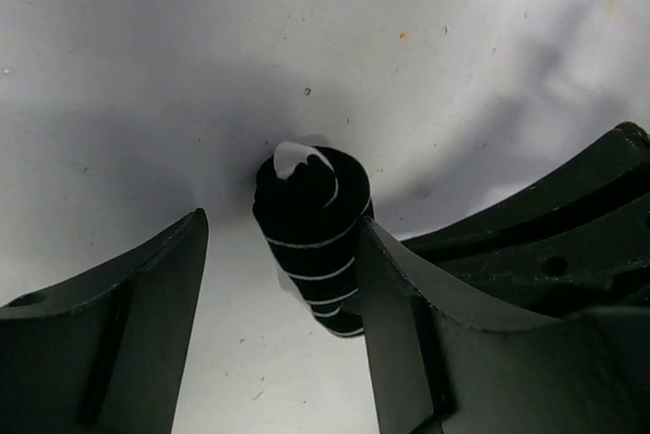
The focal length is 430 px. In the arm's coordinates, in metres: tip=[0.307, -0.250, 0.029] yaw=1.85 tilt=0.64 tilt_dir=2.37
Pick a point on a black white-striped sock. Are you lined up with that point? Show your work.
Black white-striped sock: at (311, 197)
Spot straight below the gripper: (278, 223)
Offset right in the image ≈ 0.013 m
Offset up in the image ≈ 0.007 m
Image right, in the arm's axes = (cos(yaw), sin(yaw)) = (cos(1.85), sin(1.85)) = (-0.276, 0.961)
Image up, in the arm's axes = (-sin(yaw), cos(yaw)) = (-0.961, -0.276)
Move = offset right × image right + offset up × image up = 0.013 × (-0.276, 0.961) + 0.007 × (-0.961, -0.276) = (-0.010, 0.011) m
New position = tip + move = (0.307, -0.250) + (-0.010, 0.011) = (0.297, -0.239) m
Length of the move = √((-0.010)² + 0.011²) = 0.015 m
Lined up (within 0.02 m)? 0.015 < 0.02, so yes
